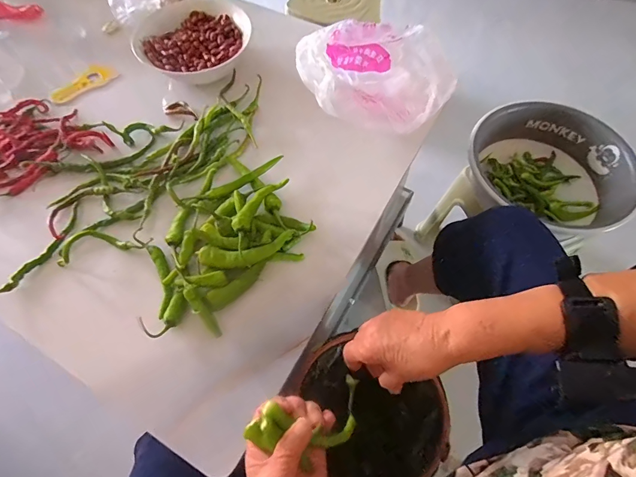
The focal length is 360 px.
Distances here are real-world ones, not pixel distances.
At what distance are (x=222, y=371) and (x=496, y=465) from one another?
0.960 ft

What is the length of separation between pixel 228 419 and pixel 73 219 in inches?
14.02

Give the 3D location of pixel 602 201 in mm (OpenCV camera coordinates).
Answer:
(581, -75, 742)

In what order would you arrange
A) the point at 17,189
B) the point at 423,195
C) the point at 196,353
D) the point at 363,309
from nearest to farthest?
the point at 196,353 → the point at 17,189 → the point at 363,309 → the point at 423,195

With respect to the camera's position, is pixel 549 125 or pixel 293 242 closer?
pixel 293 242

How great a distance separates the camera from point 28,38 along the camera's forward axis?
827 millimetres

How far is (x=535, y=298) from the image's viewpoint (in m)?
0.331

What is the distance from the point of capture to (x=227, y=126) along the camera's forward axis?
0.582 metres

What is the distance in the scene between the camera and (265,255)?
1.460 feet

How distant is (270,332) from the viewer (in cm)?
42.7

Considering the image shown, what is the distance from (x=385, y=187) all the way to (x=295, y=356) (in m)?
0.280

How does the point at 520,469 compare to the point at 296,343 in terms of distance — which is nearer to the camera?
the point at 520,469

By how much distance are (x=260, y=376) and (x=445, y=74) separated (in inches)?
19.59

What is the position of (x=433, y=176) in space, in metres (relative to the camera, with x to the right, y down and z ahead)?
(0.439, -0.236, 1.384)

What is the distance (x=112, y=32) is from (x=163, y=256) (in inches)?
21.27

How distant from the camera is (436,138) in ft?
4.254

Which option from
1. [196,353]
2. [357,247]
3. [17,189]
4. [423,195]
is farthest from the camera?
[423,195]

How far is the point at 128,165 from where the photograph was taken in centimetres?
54.9

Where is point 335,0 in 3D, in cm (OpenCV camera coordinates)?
(5.4, -75.0, 114.8)

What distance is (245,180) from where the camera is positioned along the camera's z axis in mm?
517

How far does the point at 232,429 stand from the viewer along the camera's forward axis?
0.387 meters

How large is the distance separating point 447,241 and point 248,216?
0.389m

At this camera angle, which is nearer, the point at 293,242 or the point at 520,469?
the point at 520,469
